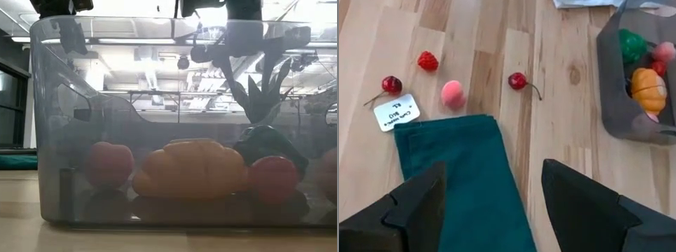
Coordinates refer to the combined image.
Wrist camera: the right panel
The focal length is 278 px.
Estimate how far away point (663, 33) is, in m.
0.45
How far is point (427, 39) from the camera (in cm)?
38.3
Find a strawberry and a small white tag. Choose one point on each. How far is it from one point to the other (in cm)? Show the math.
Strawberry: at (427, 61), depth ≈ 35.3 cm
Small white tag: at (396, 111), depth ≈ 34.0 cm
Difference in the image plane ≈ 7.4 cm
Depth difference = 35.3 - 34.0 = 1.3 cm
Straight-line distance = √(difference in the image plane² + depth difference²) = √(7.4² + 1.3²) = 7.5 cm
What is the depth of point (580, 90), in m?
0.41
